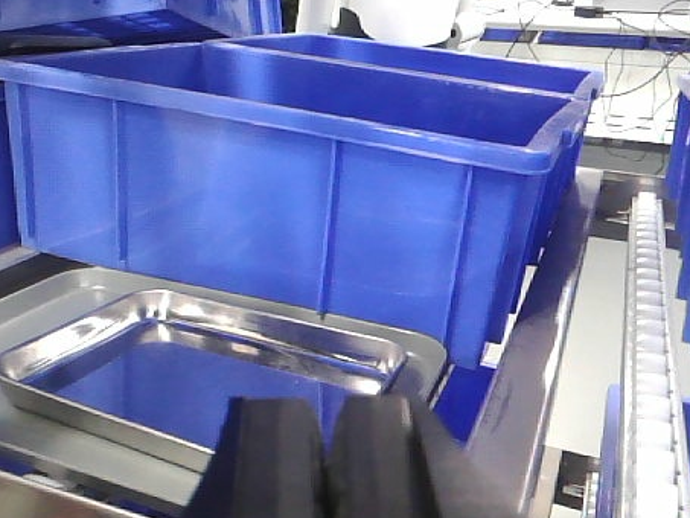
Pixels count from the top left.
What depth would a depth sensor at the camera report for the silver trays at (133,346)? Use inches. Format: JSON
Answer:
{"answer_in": 21.6}
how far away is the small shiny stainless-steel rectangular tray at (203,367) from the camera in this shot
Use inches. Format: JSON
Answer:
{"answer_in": 20.9}
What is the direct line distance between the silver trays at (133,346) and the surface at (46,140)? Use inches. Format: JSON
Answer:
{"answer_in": 8.4}
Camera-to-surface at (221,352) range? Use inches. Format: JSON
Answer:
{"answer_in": 21.7}
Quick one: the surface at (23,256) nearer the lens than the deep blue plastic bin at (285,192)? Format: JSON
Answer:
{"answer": false}
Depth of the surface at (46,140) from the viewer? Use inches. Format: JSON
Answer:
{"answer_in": 24.9}
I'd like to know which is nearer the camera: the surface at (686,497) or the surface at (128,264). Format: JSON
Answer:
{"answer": "surface at (686,497)"}
